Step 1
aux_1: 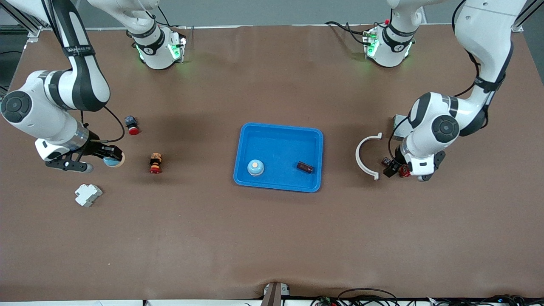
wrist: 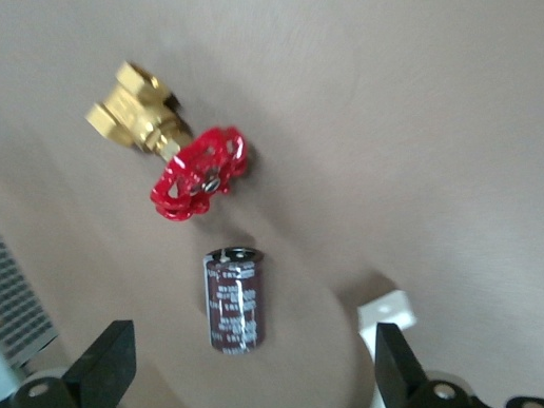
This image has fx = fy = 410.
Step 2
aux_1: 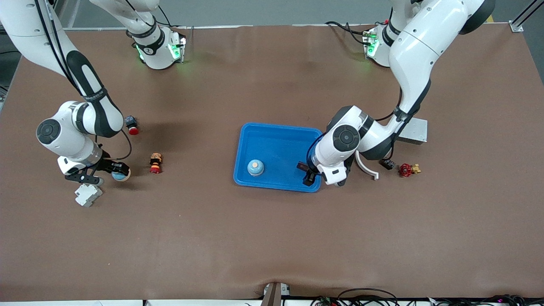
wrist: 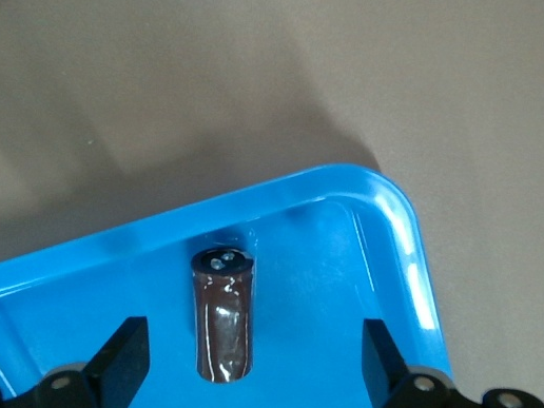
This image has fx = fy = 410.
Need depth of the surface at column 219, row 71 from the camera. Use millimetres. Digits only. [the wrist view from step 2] 182
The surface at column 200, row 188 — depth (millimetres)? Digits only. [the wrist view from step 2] 201
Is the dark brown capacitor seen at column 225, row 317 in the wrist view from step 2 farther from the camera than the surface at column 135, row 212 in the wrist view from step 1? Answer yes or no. No.
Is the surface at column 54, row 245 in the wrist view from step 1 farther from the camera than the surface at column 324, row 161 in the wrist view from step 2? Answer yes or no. Yes.
